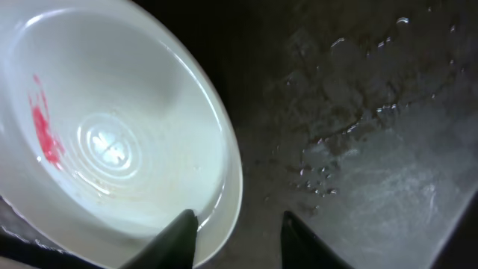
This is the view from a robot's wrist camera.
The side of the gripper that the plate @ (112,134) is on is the left.
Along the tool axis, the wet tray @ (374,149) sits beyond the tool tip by 4 centimeters.
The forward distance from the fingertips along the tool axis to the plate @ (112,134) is 7 centimeters.
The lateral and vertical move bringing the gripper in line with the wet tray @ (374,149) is 7 centimeters right and 1 centimeter up.
